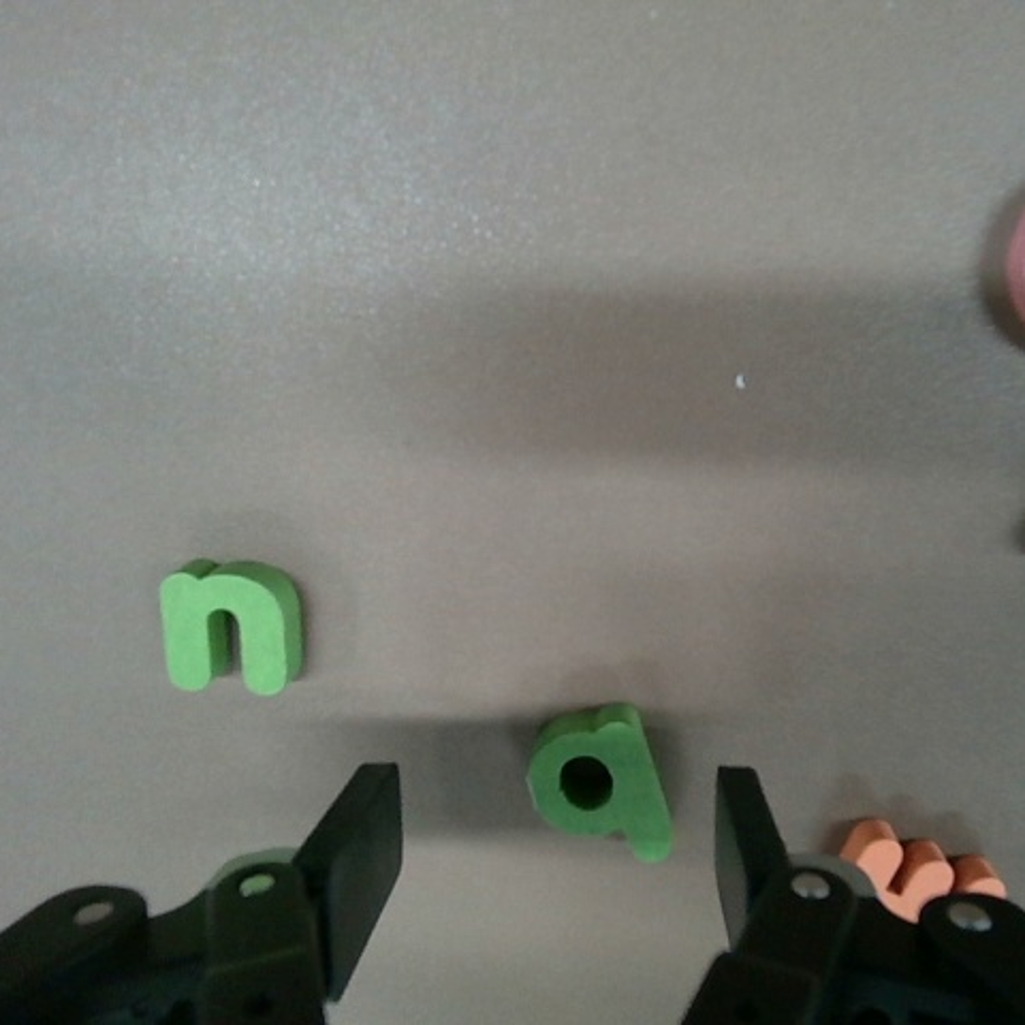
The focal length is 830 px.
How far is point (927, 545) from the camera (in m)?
0.156
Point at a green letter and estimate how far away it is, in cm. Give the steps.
Location: (199, 598)
Edges: (163, 626), (300, 626)
Size in the image = 300 − 163 = 137 px
Physical size ≈ 2.5 cm
Depth = focal length × physical size / size in the image = 830 × 2.5 / 137 = 15.1 cm
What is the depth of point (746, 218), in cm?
14.1
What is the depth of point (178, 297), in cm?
14.5
